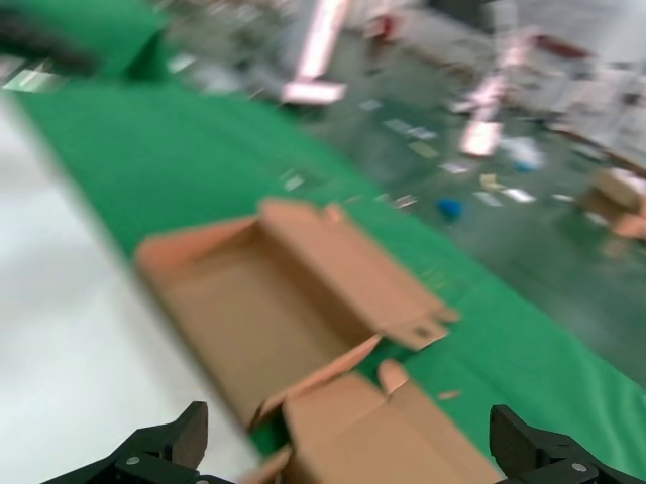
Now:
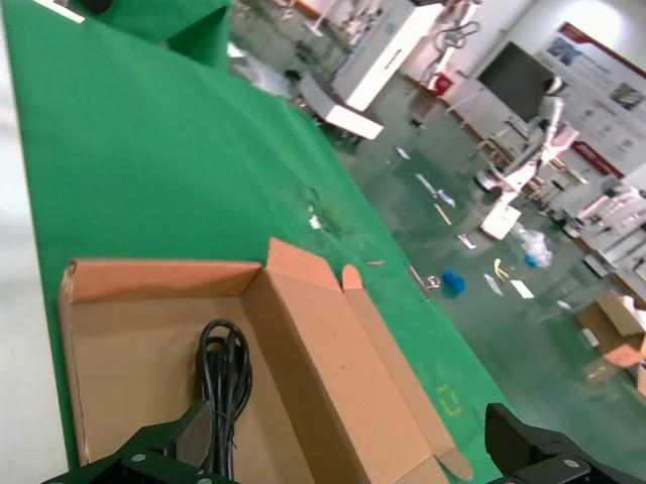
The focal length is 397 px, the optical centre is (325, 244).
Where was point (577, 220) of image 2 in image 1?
[560, 113]
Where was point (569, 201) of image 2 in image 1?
[547, 97]
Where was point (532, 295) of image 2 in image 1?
[532, 198]
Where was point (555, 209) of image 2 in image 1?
[535, 110]
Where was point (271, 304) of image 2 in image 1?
[276, 240]
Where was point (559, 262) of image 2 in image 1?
[552, 159]
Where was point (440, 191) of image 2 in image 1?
[420, 128]
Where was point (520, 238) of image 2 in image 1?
[506, 148]
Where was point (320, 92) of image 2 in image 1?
[271, 74]
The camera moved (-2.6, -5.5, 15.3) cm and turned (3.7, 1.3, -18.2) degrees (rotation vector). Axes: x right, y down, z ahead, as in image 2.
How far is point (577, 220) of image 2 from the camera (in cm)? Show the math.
Match in image 1: (560, 113)
Lens distortion: small
Without the rotation = (560, 113) rotated by (-3.7, -1.3, 18.2) degrees = (569, 218)
Disparity in x = 569 - 577 = -8 px, too small to triangulate
Estimated depth ≈ 631.5 cm
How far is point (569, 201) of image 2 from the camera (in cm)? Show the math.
Match in image 1: (547, 97)
Lens distortion: small
Without the rotation = (547, 97) rotated by (-3.7, -1.3, 18.2) degrees = (562, 199)
Disparity in x = 562 - 569 = -7 px, too small to triangulate
Estimated depth ≈ 641.5 cm
